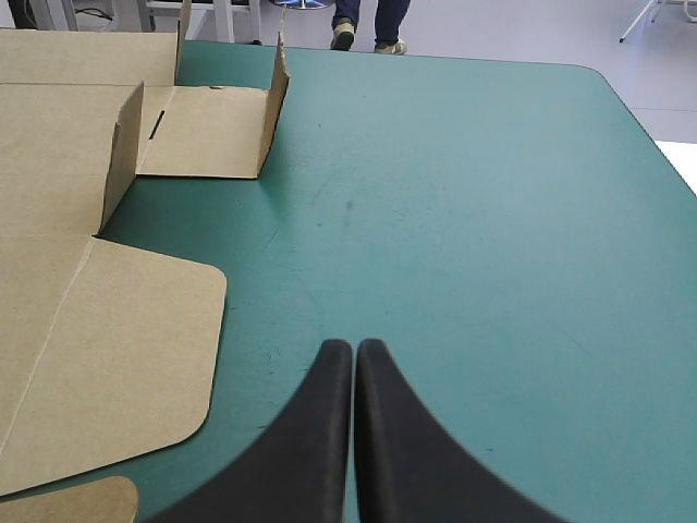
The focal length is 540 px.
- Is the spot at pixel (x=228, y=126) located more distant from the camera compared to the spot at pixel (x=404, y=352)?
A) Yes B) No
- A)
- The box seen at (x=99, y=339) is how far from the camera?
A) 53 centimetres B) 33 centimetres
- B)
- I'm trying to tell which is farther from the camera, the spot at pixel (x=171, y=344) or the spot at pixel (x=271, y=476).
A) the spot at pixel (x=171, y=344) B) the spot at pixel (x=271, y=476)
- A)
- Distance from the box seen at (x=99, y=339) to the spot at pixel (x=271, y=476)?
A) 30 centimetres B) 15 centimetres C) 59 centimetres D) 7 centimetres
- A)
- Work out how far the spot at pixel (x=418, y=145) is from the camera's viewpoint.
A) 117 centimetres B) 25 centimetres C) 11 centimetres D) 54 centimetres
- D)
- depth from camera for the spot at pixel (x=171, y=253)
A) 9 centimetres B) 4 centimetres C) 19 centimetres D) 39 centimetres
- D)
